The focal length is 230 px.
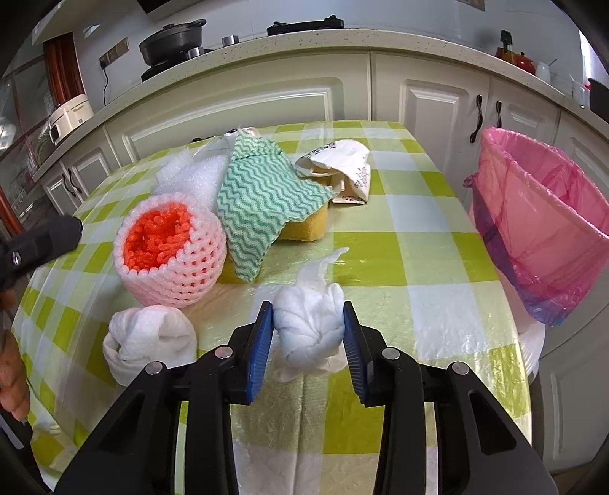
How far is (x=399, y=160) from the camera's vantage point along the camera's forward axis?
0.950ft

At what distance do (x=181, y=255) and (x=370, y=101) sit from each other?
0.484 metres

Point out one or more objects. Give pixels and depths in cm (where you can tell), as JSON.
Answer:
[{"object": "green zigzag cloth", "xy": [263, 194], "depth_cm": 17.2}, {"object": "yellow sponge", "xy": [305, 227]}, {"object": "twisted tissue wad", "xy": [308, 324], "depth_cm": 10.7}, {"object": "bin", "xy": [544, 229]}]

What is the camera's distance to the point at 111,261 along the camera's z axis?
0.223 m

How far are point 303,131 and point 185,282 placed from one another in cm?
36.8

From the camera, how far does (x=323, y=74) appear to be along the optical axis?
37.5 centimetres

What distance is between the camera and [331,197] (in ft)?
0.631

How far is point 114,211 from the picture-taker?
1.035 ft

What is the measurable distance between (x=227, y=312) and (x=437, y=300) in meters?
0.155

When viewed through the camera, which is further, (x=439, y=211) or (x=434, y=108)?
(x=434, y=108)

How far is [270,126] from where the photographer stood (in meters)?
0.473

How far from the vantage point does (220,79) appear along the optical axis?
0.380 metres

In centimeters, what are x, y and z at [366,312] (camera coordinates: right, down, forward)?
(4.1, 4.1, 15.2)

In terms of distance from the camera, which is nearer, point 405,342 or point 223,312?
point 405,342

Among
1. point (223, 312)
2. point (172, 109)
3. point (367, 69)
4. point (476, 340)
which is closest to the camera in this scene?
point (476, 340)

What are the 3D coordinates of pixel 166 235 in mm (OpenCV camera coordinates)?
(-79, -9, 116)

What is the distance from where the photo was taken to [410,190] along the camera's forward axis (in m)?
0.240

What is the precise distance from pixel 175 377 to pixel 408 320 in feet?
0.458
